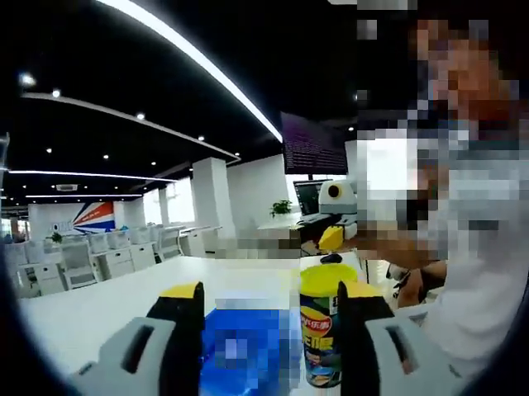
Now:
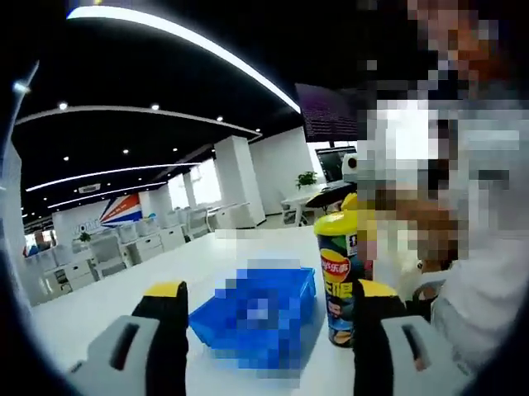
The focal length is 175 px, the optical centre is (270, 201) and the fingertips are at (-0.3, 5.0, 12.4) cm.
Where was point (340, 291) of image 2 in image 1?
[320, 344]
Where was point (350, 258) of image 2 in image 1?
[332, 317]
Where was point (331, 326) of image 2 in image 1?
[309, 371]
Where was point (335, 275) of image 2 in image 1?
[315, 331]
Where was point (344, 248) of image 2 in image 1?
[326, 308]
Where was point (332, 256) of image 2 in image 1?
[313, 314]
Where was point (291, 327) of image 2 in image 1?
[270, 372]
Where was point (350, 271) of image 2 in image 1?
[331, 328]
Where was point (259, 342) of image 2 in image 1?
[238, 381]
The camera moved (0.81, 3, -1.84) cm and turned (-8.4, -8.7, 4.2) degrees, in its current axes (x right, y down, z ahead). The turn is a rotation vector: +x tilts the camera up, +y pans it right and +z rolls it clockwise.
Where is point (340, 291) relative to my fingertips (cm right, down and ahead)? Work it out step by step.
In image 1: (320, 344)
Lens distortion: too large to triangulate
Depth by eye ≈ 16.7 cm
Right of the camera ≈ 8.0 cm
Down from the camera ≈ 10.3 cm
From the fingertips = (right, down, depth) − fingertips = (8.0, 10.3, 16.7) − (-0.3, 5.0, 12.4) = (8.3, 5.3, 4.3) cm
Between the fingers? no
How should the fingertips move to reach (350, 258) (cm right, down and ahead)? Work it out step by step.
In image 1: (332, 317)
Lens distortion: too large to triangulate
Depth by eye ≈ 15.8 cm
Right of the camera ≈ 8.2 cm
Down from the camera ≈ 5.9 cm
From the fingertips = (right, down, depth) − fingertips = (8.2, 5.9, 15.8) − (-0.3, 5.0, 12.4) = (8.5, 0.9, 3.4) cm
Between the fingers? no
